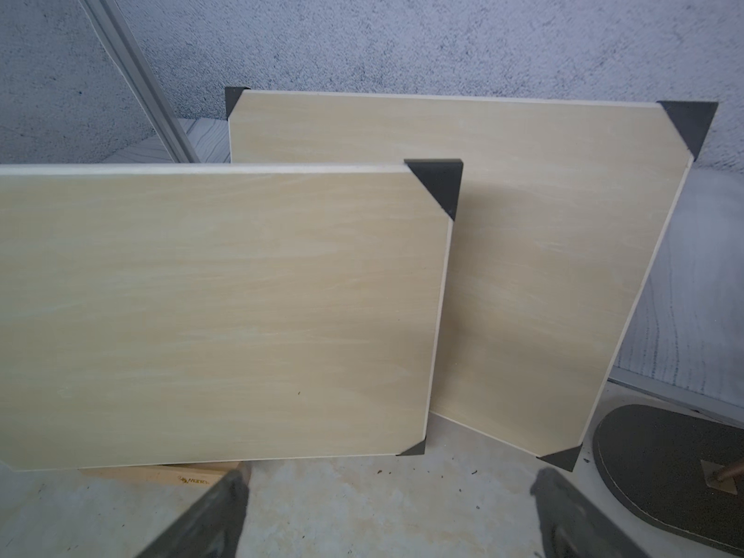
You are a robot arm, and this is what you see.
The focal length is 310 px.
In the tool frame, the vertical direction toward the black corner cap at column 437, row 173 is up.
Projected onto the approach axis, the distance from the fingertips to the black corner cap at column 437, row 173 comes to 10.9 cm.
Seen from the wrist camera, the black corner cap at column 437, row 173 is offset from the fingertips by 2.1 cm to the right.
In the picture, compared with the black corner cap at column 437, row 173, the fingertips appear lower.
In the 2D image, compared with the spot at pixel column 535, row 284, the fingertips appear lower.
